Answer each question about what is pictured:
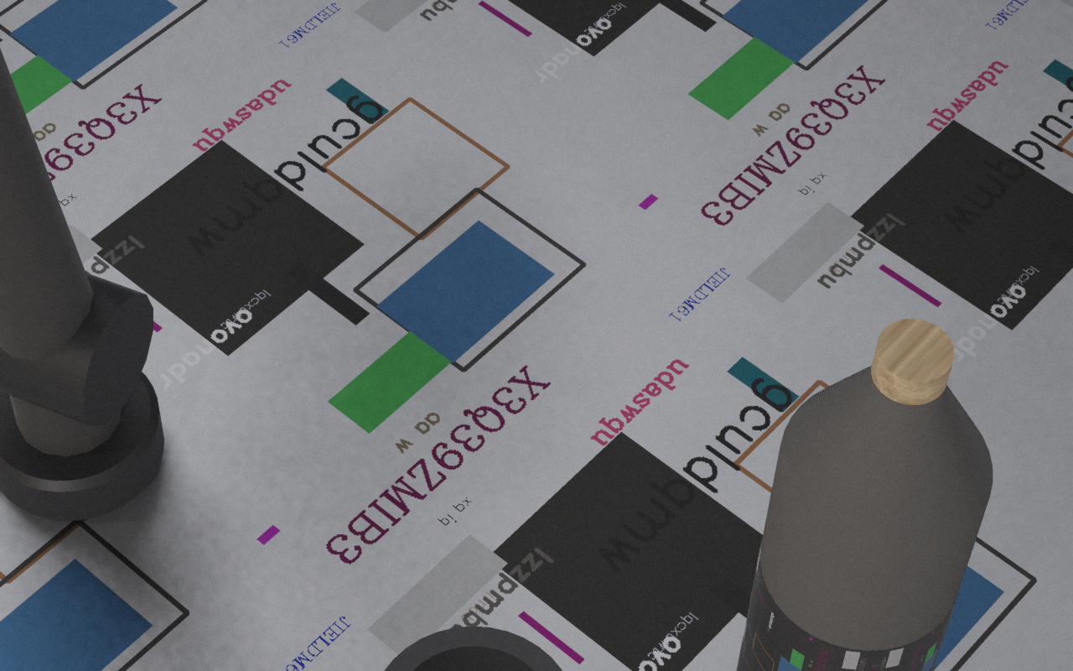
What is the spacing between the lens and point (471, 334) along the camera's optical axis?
1.30 m

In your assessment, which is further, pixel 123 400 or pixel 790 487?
pixel 123 400

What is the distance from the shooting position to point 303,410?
1271mm

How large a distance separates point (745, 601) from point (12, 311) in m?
0.39

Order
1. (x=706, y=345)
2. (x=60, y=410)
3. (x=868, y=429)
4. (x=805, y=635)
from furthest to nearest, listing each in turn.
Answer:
1. (x=706, y=345)
2. (x=60, y=410)
3. (x=805, y=635)
4. (x=868, y=429)

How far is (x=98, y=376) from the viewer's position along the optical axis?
114.3 centimetres

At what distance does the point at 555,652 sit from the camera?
1.19m

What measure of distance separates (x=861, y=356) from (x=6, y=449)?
46.0 centimetres

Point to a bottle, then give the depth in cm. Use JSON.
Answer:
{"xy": [870, 517], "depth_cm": 94.7}

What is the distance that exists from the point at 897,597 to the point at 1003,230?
432 millimetres

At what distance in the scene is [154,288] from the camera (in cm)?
131.7

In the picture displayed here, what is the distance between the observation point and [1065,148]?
1.40 m

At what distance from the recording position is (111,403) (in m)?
1.17

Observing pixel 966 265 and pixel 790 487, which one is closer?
pixel 790 487

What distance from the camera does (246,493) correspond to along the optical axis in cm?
123.8

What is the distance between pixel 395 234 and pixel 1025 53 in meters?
0.41

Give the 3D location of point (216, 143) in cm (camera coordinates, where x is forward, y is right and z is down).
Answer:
(138.3, -18.6, -11.1)

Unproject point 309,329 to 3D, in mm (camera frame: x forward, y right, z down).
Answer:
(1304, -124, -3)
